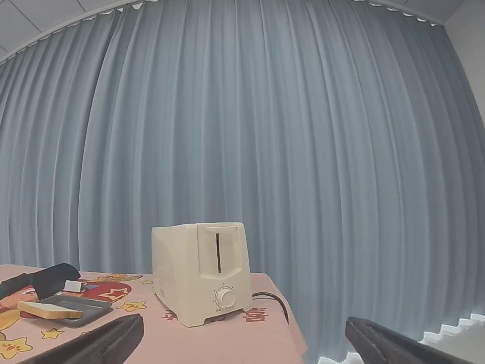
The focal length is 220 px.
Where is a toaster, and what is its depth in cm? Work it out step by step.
Pixel: (203, 272)
Opposite edges: (195, 223), (206, 320)
Apparent size = sqrt((206 - 195)^2 + (320 - 223)^2) = 98 px
Actual size: about 15.4 cm
Depth = focal length * actual size / apparent size = 220 * 15.4 / 98 = 34.6 cm
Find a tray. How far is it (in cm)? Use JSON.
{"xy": [83, 305], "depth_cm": 34.9}
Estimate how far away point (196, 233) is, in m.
0.328
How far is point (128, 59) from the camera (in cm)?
123.5
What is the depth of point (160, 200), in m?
1.197
